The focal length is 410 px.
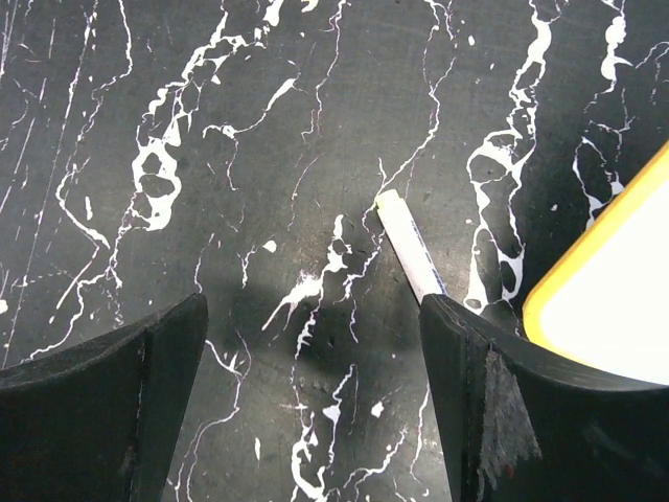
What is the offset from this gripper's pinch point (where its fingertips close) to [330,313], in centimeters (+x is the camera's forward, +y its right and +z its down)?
(4.2, 0.6, 1.0)

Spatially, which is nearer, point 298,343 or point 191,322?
point 191,322

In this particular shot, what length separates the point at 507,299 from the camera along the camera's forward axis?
187 mm

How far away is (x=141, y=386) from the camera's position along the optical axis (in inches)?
3.72

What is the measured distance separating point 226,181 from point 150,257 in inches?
2.03

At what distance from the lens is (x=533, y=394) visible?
0.228 feet

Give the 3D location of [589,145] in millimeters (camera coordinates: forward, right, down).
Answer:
(186, 116, -50)

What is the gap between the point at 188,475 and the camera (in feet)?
0.637

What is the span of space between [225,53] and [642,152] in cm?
19.8

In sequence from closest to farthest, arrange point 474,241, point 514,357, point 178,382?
point 514,357, point 178,382, point 474,241

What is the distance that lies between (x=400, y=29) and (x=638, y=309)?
0.500 feet

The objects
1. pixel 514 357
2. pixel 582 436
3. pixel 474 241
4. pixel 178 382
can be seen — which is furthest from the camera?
pixel 474 241

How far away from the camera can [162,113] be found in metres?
0.195

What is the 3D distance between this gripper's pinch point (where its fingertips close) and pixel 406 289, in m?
0.057

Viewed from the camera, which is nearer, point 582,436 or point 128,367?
point 582,436

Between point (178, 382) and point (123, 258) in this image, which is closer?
point (178, 382)

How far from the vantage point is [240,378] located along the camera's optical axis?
193 millimetres

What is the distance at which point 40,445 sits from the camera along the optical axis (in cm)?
6.1

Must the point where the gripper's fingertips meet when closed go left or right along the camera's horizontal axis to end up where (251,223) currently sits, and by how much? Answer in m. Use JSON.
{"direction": "left", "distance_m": 0.031}

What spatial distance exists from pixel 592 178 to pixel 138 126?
21.3 cm

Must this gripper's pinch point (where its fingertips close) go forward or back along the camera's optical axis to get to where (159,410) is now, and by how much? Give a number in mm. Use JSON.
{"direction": "back", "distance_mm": 45}

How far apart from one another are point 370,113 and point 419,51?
3.7cm

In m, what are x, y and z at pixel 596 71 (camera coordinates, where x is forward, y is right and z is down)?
(0.186, 0.119, -0.084)

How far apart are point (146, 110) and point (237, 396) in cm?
14.3

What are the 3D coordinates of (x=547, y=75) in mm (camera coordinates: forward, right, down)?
(187, 97, -82)

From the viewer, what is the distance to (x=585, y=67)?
0.186 metres

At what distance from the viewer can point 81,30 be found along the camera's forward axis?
0.197 meters
